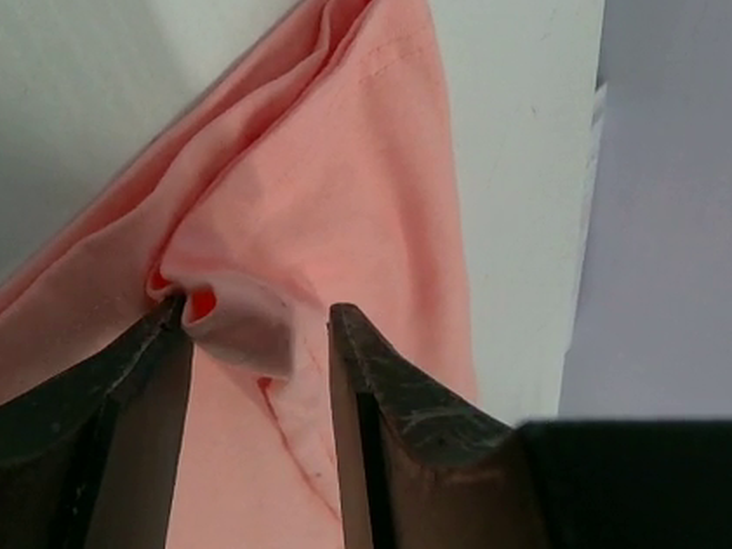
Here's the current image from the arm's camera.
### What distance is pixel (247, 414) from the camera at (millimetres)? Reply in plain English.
Seen from the camera, pixel (247, 414) lies at a depth of 205 millimetres.

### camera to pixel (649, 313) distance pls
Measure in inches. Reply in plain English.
The camera sees pixel (649, 313) at a depth of 24.4 inches.

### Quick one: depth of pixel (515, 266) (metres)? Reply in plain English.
Pixel (515, 266) has a depth from the camera of 0.403 metres.

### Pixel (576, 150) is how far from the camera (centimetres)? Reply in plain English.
Relative to the camera, pixel (576, 150) sits at a depth of 42.2 centimetres.

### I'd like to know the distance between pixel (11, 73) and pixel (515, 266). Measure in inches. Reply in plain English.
The estimated distance from pixel (515, 266) to pixel (11, 73) is 13.1 inches.

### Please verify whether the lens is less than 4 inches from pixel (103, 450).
yes

